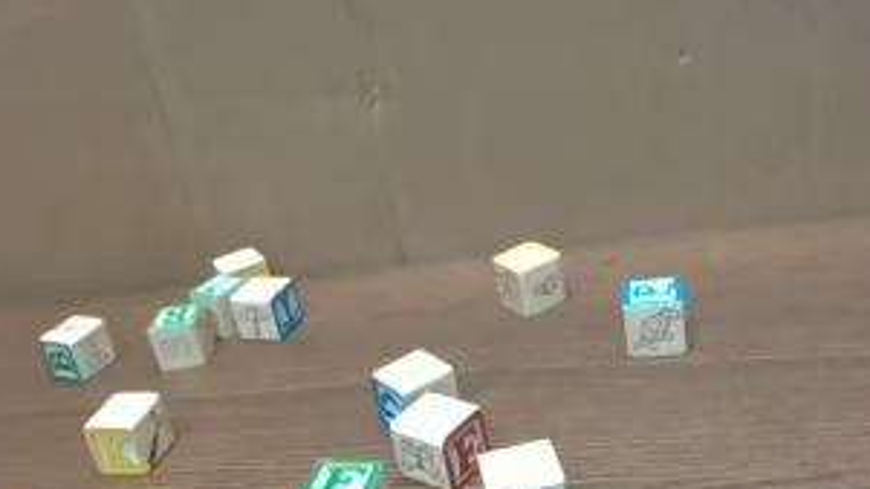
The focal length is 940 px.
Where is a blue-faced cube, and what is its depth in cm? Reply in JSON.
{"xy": [648, 293], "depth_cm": 47.9}
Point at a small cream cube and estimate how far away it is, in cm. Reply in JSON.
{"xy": [527, 267], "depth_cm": 54.1}
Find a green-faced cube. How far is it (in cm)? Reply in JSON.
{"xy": [76, 342], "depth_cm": 58.2}
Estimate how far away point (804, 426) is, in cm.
40.6
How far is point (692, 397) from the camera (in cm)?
44.4
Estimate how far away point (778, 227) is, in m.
0.59
